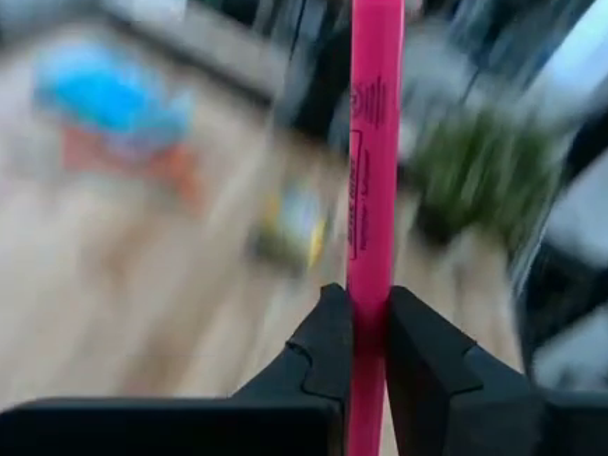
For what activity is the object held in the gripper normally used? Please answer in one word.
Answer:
Writing
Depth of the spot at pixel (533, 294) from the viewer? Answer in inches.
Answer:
30.2 in
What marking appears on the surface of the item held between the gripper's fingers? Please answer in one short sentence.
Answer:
It bears small dark printed text.
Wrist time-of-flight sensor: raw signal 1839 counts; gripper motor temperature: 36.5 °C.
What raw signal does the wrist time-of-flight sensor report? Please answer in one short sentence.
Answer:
The wrist time-of-flight sensor reports a raw signal of 1839 counts.
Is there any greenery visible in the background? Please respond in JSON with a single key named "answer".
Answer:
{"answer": "yes"}
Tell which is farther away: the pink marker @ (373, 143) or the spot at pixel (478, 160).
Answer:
the spot at pixel (478, 160)
